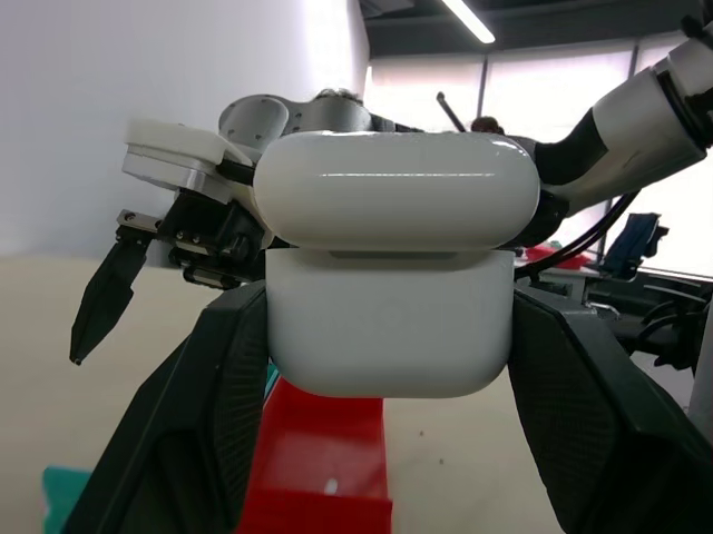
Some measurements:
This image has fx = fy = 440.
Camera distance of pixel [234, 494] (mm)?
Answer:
69
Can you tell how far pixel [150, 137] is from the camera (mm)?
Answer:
180
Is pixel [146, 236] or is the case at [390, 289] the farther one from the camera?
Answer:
pixel [146, 236]
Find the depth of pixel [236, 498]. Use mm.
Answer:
70
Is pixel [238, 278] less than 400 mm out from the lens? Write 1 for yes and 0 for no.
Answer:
1
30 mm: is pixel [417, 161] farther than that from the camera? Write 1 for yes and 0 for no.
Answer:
1
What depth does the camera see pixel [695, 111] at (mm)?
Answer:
266
